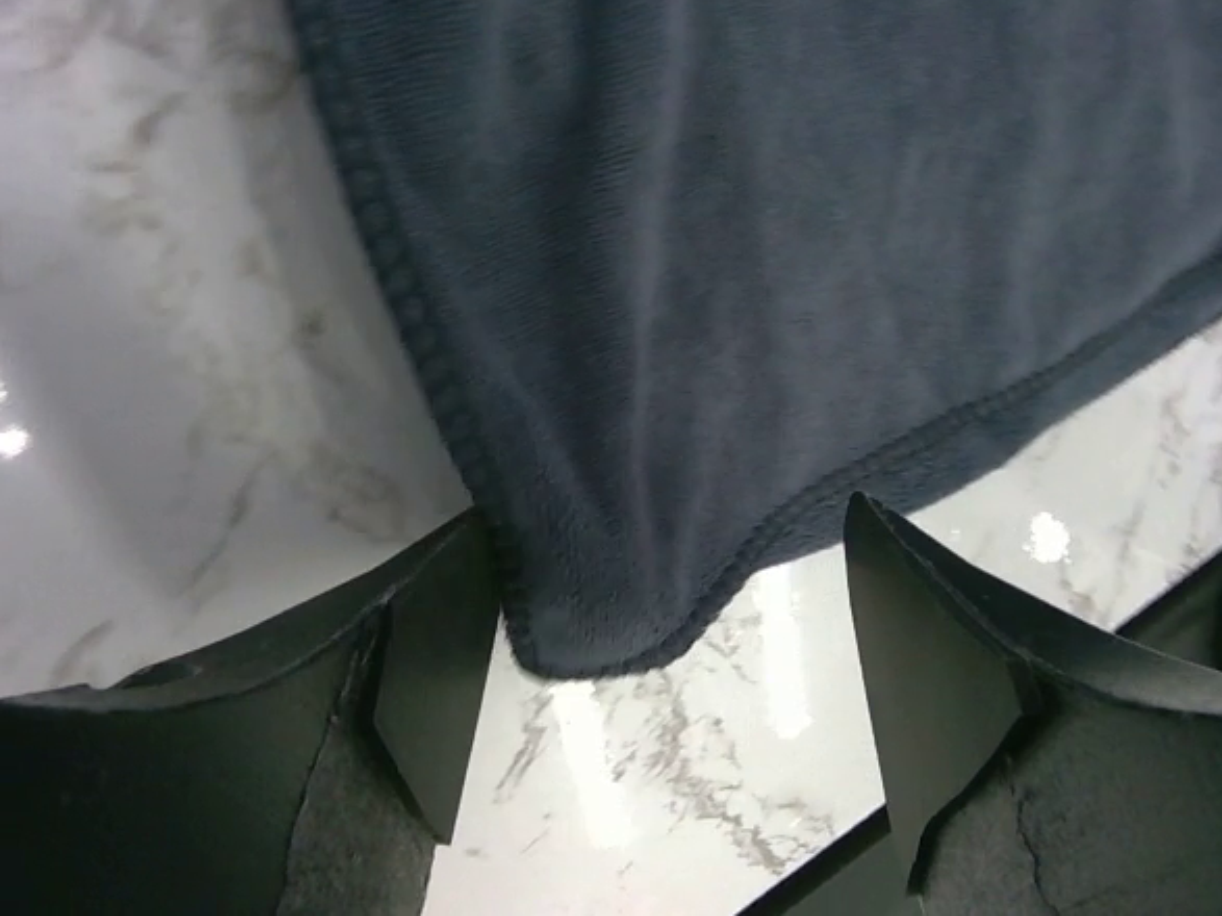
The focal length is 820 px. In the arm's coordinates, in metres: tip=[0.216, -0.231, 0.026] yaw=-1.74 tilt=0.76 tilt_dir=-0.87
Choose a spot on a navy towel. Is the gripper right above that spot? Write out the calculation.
Navy towel: at (756, 219)
Going straight down, the gripper lands at: (659, 514)
Error right in the image ≈ 0.027 m
Error up in the image ≈ 0.051 m
Image right, in the arm's axes = (cos(yaw), sin(yaw)) = (cos(-1.74), sin(-1.74)) = (-0.168, -0.986)
Image up, in the arm's axes = (-sin(yaw), cos(yaw)) = (0.986, -0.168)
Move = error right × image right + error up × image up = 0.027 × (-0.168, -0.986) + 0.051 × (0.986, -0.168) = (0.046, -0.035) m
Goal = tip + move = (0.216, -0.231) + (0.046, -0.035) = (0.262, -0.266) m
Distance to move = √(0.046² + (-0.035)²) = 0.058 m
Lined up (within 0.02 m)? 0.058 ≥ 0.02, so no
